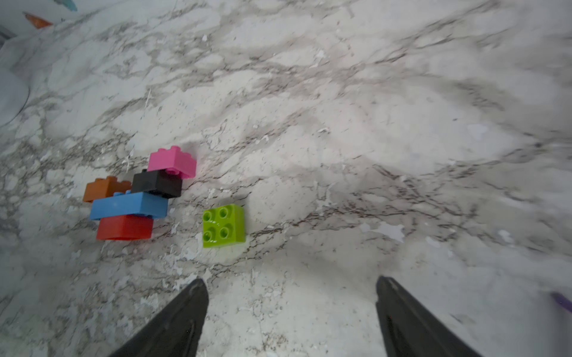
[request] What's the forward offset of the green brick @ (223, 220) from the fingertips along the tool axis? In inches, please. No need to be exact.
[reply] 3 in
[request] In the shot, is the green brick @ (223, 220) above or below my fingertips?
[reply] above
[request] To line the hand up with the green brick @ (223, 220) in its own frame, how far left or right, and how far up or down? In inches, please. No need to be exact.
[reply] left: 2 in, down: 1 in
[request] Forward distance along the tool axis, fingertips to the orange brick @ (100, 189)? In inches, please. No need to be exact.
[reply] 5 in
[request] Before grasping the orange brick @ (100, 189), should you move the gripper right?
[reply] nope
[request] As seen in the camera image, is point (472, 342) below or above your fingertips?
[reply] below
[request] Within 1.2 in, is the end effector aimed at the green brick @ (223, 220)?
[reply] nope
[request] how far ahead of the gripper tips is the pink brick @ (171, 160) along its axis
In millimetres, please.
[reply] 120 mm
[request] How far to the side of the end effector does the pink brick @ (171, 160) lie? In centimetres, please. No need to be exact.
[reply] left: 12 cm
